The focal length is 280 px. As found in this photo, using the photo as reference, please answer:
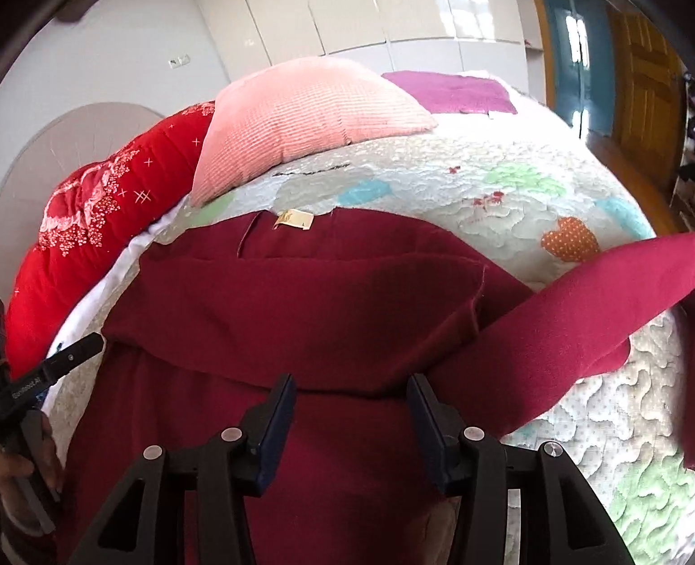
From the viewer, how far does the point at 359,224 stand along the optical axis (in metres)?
0.23

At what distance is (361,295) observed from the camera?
0.521ft

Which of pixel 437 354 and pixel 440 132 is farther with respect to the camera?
pixel 440 132

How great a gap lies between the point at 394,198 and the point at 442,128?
22.6 cm

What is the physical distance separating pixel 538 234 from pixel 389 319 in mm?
146

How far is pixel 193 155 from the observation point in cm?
49.2

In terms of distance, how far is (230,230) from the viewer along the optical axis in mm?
284

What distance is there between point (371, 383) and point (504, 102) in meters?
0.61

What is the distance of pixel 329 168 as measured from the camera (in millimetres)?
342

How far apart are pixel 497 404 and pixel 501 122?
0.47 metres

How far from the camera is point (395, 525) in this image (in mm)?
82

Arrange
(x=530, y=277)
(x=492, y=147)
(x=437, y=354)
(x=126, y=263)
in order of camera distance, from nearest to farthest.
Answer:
(x=437, y=354)
(x=530, y=277)
(x=492, y=147)
(x=126, y=263)

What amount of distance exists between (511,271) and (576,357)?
0.304 ft

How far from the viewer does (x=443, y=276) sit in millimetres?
147

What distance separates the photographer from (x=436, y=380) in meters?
0.12

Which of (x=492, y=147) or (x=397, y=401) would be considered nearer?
(x=397, y=401)

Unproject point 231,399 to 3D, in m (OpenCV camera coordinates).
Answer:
(-0.067, 0.067, 0.141)

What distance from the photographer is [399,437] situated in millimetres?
109

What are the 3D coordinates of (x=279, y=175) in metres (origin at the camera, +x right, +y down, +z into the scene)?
(-0.097, -0.155, 0.372)

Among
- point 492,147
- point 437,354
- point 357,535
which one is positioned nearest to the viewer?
point 357,535

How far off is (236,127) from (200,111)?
310 mm

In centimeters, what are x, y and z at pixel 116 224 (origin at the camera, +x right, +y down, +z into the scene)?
(-44.6, -12.5, 39.5)
